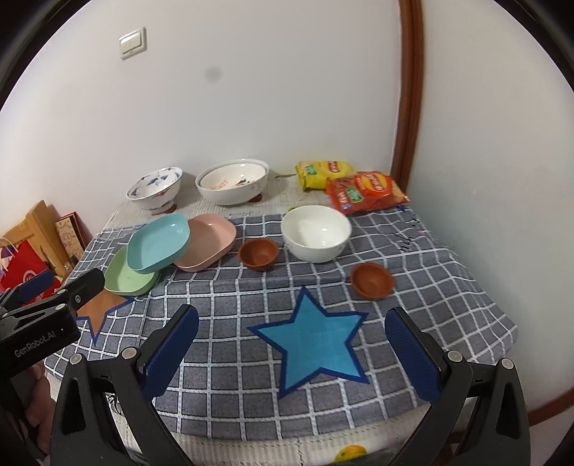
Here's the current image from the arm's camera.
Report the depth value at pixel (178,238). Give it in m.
It's 0.389 m away.

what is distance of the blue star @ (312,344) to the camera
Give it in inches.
Somewhere near 11.0 in.

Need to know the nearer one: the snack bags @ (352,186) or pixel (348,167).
That's the snack bags @ (352,186).

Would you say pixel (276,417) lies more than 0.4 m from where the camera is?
nope

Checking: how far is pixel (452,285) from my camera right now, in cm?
Depth: 32.2 cm.

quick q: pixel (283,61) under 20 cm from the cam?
nope

